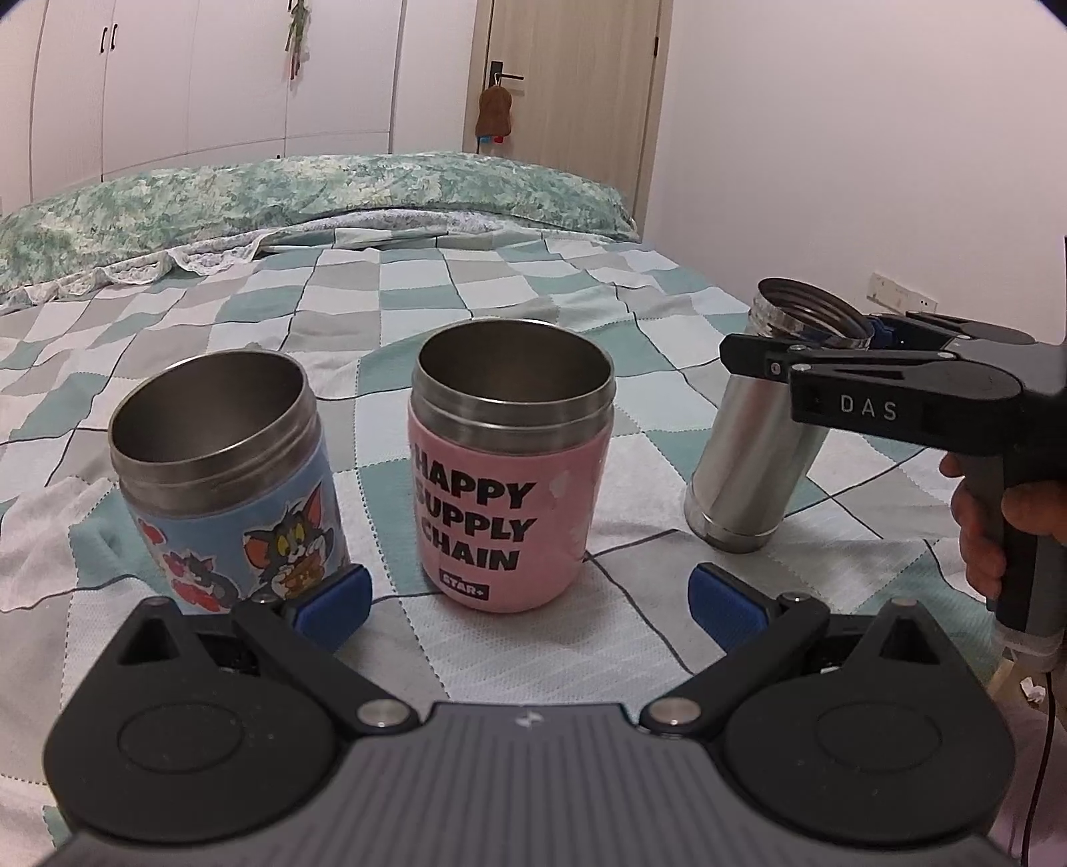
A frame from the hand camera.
If the two objects were slid sideways until they lined up along the camera's line of sight, which would block the other from view, the blue cartoon cup at (x=233, y=481) or the plain silver steel cup at (x=753, y=427)?
The blue cartoon cup
Someone says the plain silver steel cup at (x=753, y=427) is farther from the camera than the blue cartoon cup at (x=233, y=481). Are they right?
Yes
If the arm was aimed at the blue cartoon cup at (x=233, y=481) but stopped at the pink cup at (x=509, y=467), on which side of its target did it miss, left or right?
Right
If you're looking at the blue cartoon cup at (x=233, y=481) in the image and want to look at the plain silver steel cup at (x=753, y=427) next, which way do you shift your gaze, left or right?
Right
If the plain silver steel cup at (x=753, y=427) were stacked directly on top of the pink cup at (x=509, y=467), which way would the plain silver steel cup at (x=753, y=427) have to shift sideways in the image: left or right?
Left
